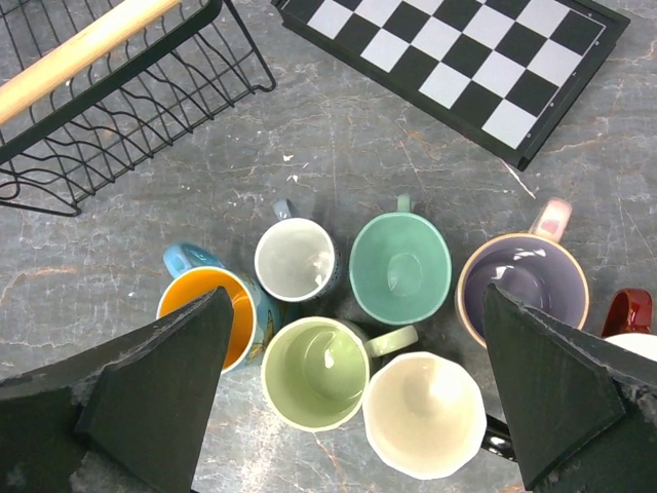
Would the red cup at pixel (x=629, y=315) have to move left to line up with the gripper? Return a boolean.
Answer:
true
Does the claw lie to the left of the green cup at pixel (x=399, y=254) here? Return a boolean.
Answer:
true
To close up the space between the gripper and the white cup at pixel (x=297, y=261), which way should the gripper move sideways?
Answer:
left
